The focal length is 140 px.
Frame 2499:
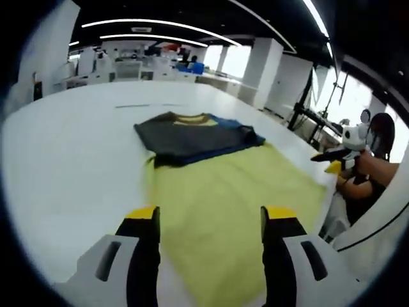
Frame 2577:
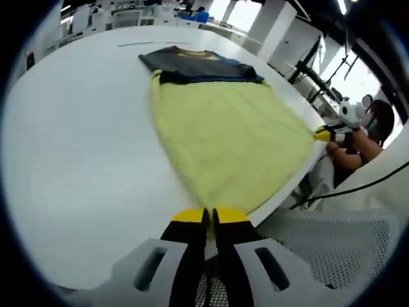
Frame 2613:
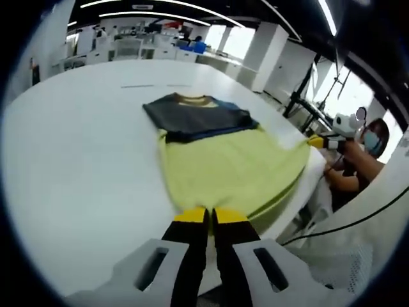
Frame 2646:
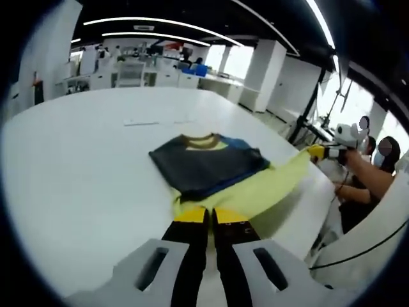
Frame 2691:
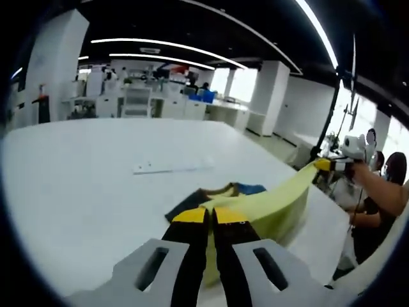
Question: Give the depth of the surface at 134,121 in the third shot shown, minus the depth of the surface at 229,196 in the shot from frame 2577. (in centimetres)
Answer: 13 centimeters

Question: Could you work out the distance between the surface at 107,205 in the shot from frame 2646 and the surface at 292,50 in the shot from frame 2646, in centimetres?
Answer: About 540 centimeters

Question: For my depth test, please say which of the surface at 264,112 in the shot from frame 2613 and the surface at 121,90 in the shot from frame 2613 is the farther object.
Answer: The surface at 264,112 in the shot from frame 2613

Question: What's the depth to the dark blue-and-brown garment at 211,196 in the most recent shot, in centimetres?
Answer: About 35 centimeters

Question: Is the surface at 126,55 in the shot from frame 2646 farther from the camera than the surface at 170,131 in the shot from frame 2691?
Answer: Yes

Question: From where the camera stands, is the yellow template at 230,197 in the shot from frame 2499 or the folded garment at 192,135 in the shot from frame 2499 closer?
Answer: The yellow template

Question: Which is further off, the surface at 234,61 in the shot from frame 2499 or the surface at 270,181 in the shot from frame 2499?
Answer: The surface at 234,61 in the shot from frame 2499

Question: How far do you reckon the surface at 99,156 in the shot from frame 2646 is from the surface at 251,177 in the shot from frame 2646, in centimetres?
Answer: About 40 centimeters

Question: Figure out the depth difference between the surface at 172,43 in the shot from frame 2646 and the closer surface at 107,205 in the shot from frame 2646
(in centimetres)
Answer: About 470 centimeters

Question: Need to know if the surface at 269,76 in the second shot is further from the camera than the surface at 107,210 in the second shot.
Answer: Yes

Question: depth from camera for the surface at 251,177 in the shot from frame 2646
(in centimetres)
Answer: About 35 centimeters

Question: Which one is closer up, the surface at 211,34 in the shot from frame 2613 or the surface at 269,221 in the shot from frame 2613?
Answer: The surface at 269,221 in the shot from frame 2613

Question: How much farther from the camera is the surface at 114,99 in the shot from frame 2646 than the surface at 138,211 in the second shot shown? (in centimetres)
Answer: 44 centimeters

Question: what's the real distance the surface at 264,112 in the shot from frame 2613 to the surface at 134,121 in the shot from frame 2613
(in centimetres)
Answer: About 52 centimeters

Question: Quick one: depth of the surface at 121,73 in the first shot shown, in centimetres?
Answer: About 150 centimeters

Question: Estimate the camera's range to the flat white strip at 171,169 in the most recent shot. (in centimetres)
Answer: About 43 centimeters

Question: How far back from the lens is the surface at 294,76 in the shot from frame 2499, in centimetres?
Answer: About 347 centimeters

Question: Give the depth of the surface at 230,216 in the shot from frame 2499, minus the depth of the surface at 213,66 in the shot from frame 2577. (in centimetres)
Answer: -13 centimeters

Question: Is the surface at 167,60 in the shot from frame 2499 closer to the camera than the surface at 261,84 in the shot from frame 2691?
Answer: Yes

